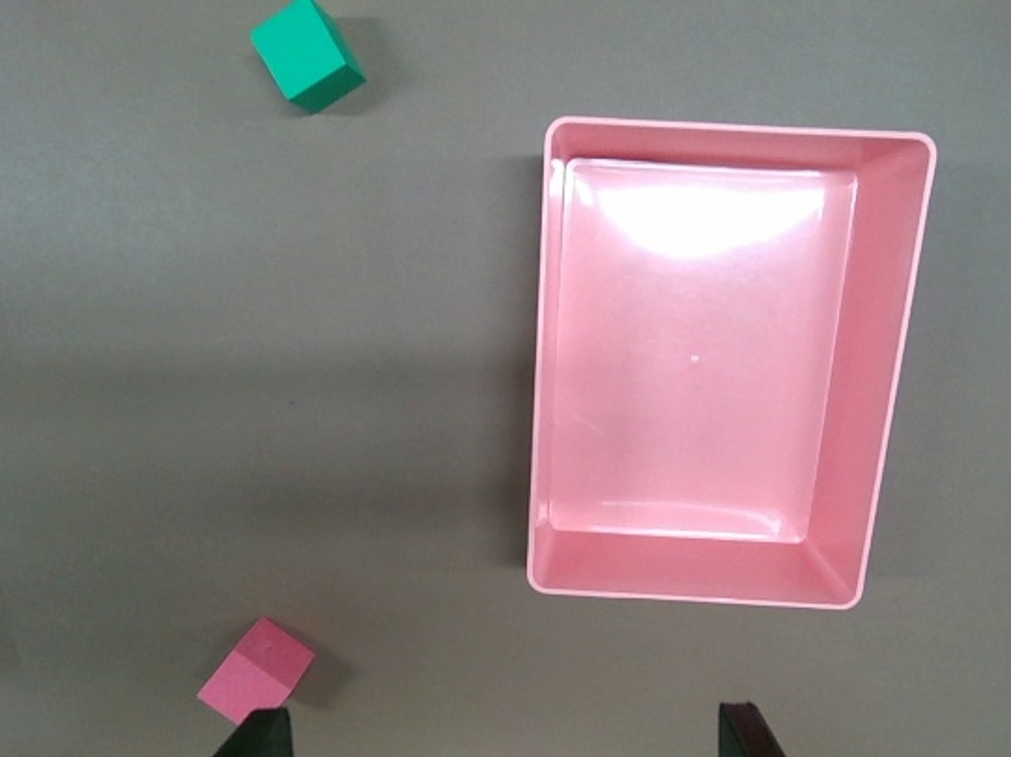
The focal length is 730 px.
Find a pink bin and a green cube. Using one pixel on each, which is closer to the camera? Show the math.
Pink bin: pixel (729, 266), depth ≈ 55.3 cm
Green cube: pixel (307, 55), depth ≈ 48.2 cm
Compare the depths: 48.2 < 55.3
Answer: green cube
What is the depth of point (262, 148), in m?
0.545
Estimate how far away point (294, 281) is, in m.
0.571
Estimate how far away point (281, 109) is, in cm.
53.7
